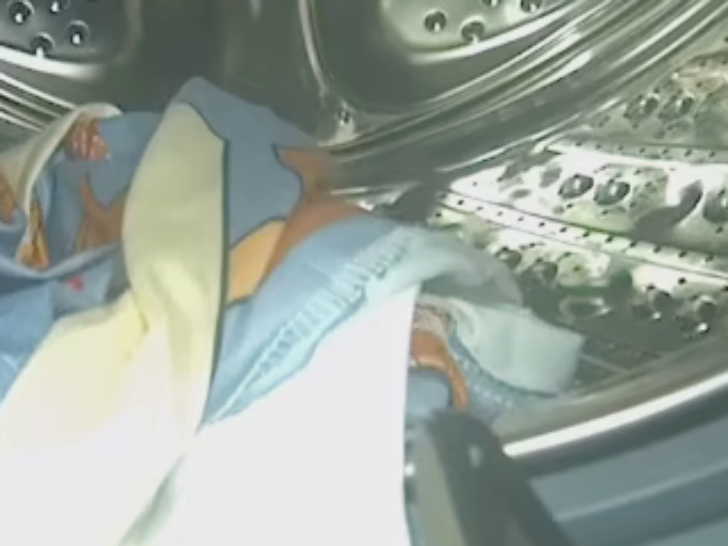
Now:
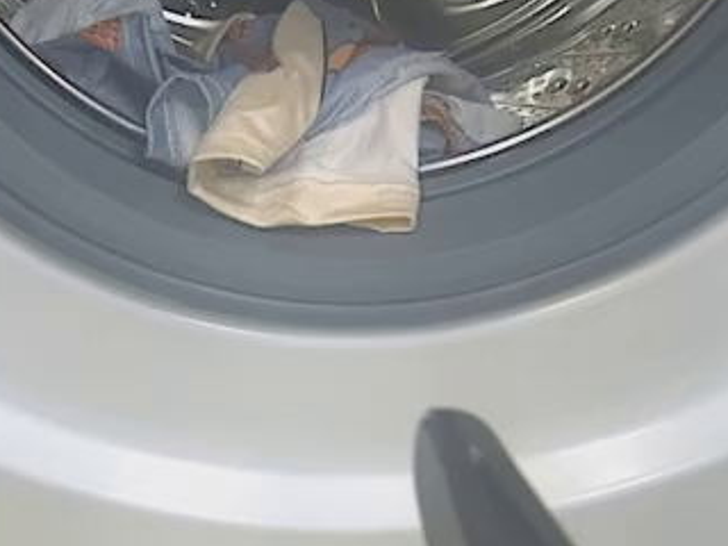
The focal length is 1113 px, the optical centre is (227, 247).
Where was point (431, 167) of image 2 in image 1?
[429, 498]
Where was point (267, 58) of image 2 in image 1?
[107, 263]
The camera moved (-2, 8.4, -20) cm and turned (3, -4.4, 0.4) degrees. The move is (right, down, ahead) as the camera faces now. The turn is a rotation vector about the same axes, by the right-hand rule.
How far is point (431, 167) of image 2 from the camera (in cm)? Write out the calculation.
Same point in image 1: (429, 498)
Lens distortion: small
Corrected for the turn = (429, 498) rotated by (-3, 4.4, -0.4) degrees = (524, 563)
Shift in y = 563 − 167 = 396 px
Pixels from centre = 563 − 247 = 316 px
Depth = (focal length × move down − pixels from centre × move ahead) / shift = (1113 × 8.4 − 316 × (-20)) / 396 = (9349.2 − (-6320)) / 396 = 15669.2 / 396 = 39.6 cm
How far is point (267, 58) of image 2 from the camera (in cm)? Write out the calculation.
Same point in image 1: (107, 263)
Lens distortion: small
Corrected for the turn = (107, 263) rotated by (-3, 4.4, -0.4) degrees = (193, 322)
Shift in y = 322 − 58 = 264 px
Pixels from centre = 322 − 247 = 75 px
Depth = (focal length × move down − pixels from centre × move ahead) / shift = (1113 × 8.4 − 75 × (-20)) / 264 = (9349.2 − (-1500)) / 264 = 10849.2 / 264 = 41.1 cm
